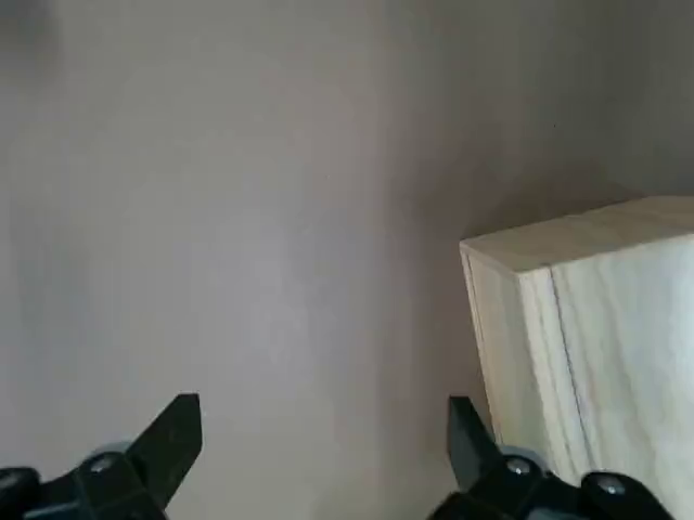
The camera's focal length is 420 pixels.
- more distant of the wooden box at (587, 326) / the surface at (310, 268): The surface at (310, 268)
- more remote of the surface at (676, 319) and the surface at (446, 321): The surface at (446, 321)
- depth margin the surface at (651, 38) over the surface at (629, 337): 151 millimetres
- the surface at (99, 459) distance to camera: 97 millimetres
